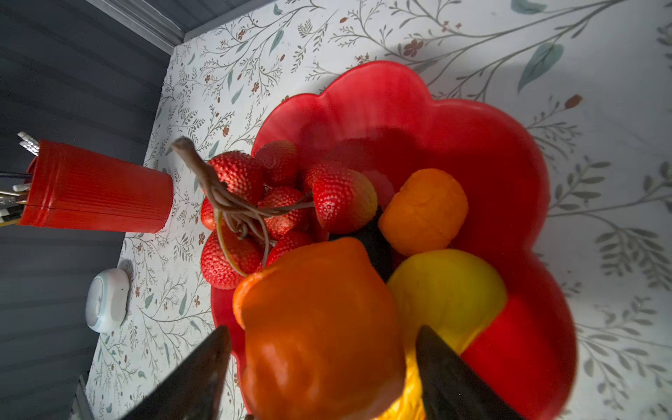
What's the planar correction from the current tool axis to the red flower-shaped fruit bowl at (376, 124)?
A. left by 2 inches and up by 2 inches B. right by 2 inches and down by 2 inches C. left by 2 inches and down by 2 inches D. right by 2 inches and up by 2 inches
Answer:
D. right by 2 inches and up by 2 inches
